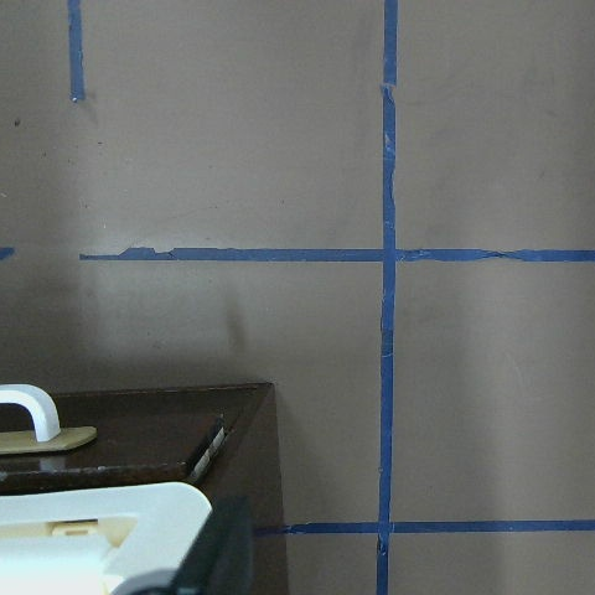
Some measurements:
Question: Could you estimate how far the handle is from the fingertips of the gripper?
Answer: About 30.5 centimeters

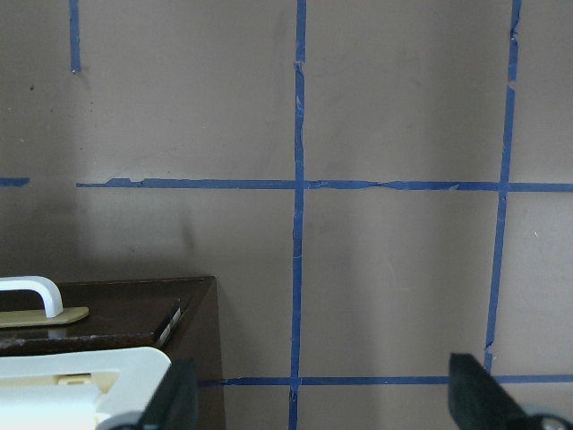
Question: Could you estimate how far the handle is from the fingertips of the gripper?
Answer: About 30.2 centimeters

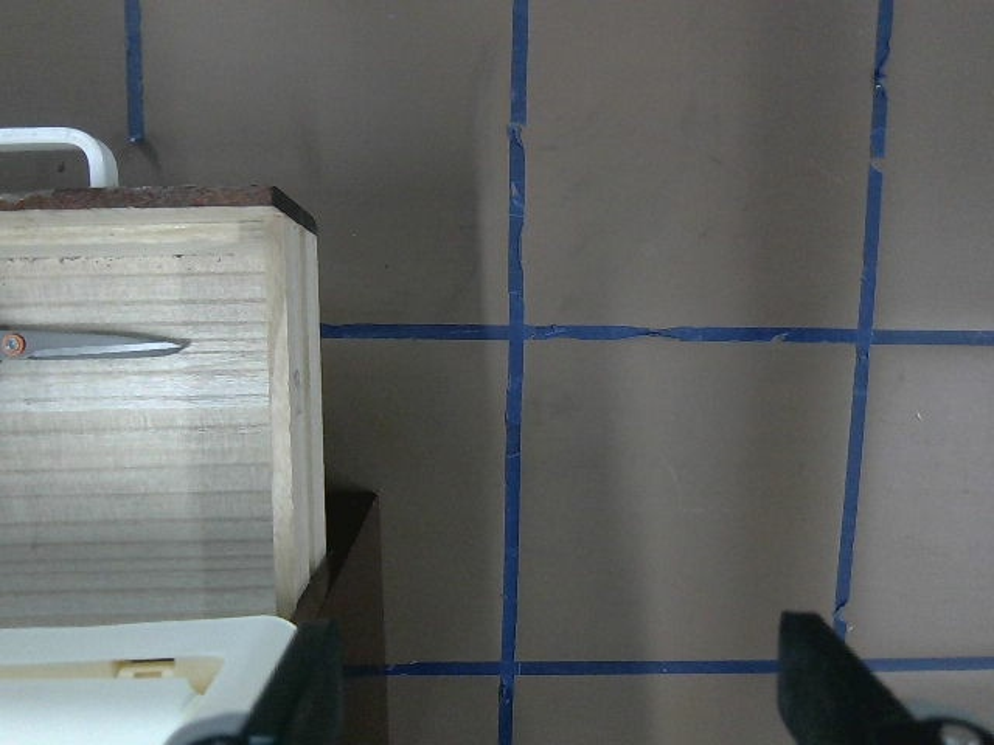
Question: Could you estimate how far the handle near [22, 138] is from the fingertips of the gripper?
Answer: About 33.1 centimeters

